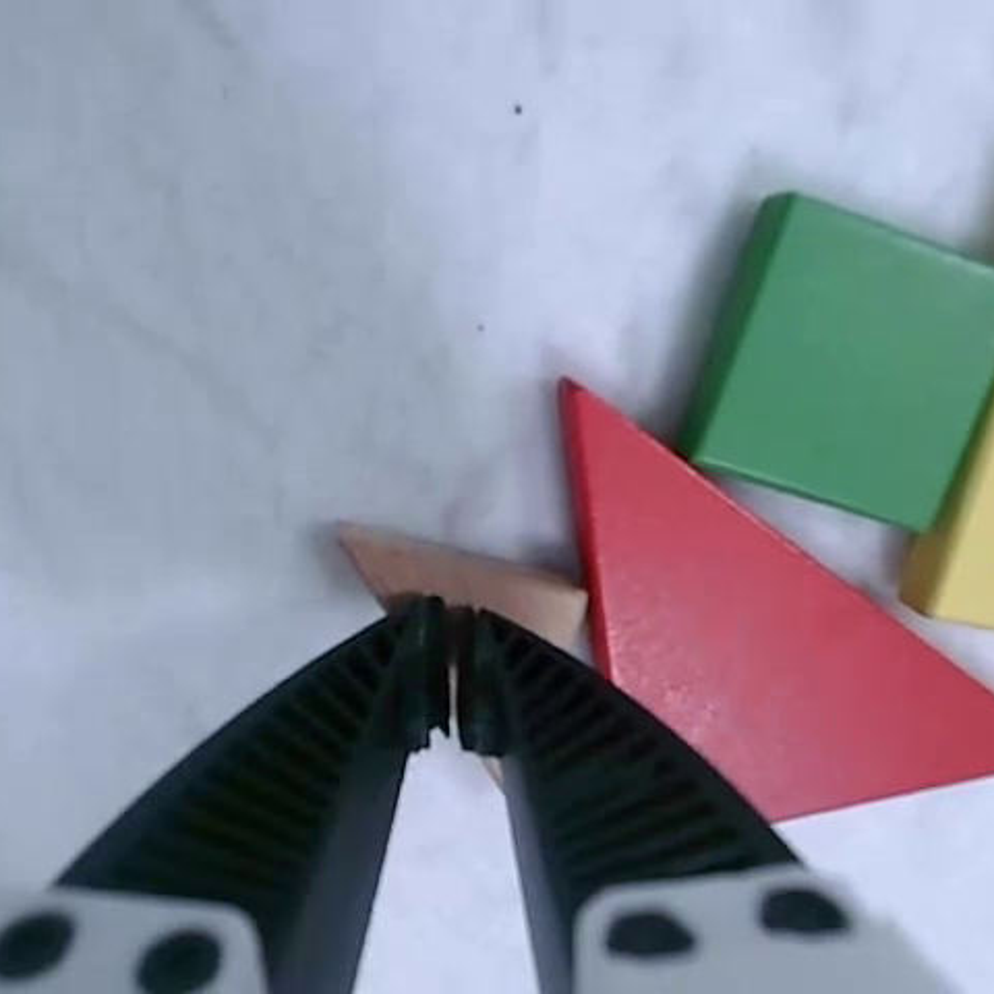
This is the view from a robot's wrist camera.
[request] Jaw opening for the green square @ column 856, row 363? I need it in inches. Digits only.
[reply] 1.4
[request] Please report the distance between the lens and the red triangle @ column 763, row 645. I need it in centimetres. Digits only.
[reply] 12.8
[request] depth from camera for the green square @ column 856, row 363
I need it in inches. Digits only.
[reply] 4.6
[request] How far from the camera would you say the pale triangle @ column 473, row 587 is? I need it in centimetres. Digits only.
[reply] 12.5
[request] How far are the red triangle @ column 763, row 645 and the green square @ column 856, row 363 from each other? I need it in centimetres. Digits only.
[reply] 3.9
